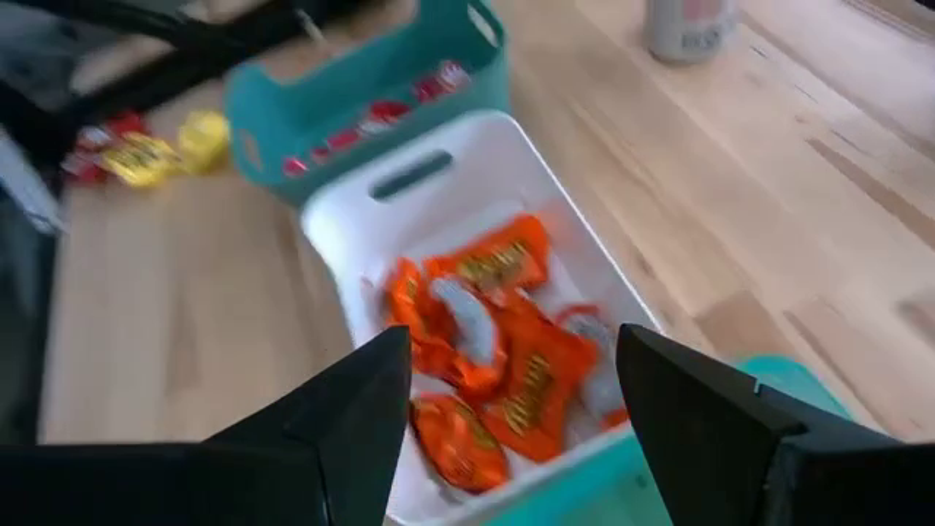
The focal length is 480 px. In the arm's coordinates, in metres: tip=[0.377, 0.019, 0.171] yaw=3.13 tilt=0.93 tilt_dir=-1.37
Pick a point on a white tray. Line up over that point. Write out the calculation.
White tray: at (494, 181)
Spot straight below the gripper: (582, 453)
Offset right in the picture ≈ -0.038 m
Offset up in the picture ≈ 0.173 m
Picture right, in the arm's axes = (cos(yaw), sin(yaw)) = (cos(3.13), sin(3.13)) = (-1.000, 0.012)
Picture up, in the arm's axes = (-sin(yaw), cos(yaw)) = (-0.012, -1.000)
Move = offset right × picture right + offset up × picture up = -0.038 × (-1.000, 0.012) + 0.173 × (-0.012, -1.000) = (0.036, -0.173) m
Goal = tip + move = (0.377, 0.019) + (0.036, -0.173) = (0.413, -0.154) m
Distance to move = √(0.036² + (-0.173)²) = 0.177 m
Already lined up (within 0.02 m)? 0.177 ≥ 0.02, so no
